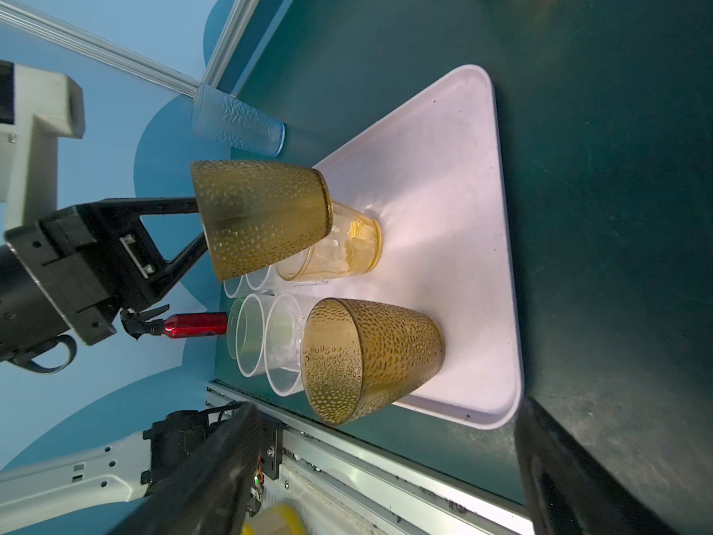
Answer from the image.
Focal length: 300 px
Which lies at the greater depth: the spot at pixel column 157, row 398 or the spot at pixel column 336, row 374?
the spot at pixel column 157, row 398
Which lies at the greater depth: the spot at pixel column 162, row 389 or the tray at column 451, row 194?
the spot at pixel column 162, row 389
Which lies at the greater depth: the spot at pixel column 38, row 261 or the spot at pixel column 251, row 477?
the spot at pixel column 38, row 261
Which lies at the greater depth: the spot at pixel column 84, row 248 or the spot at pixel column 150, row 154?
the spot at pixel column 150, row 154
what is distance between the tray at column 451, row 194 and the spot at pixel column 251, row 477
I need it in cm.
around 22.8 cm
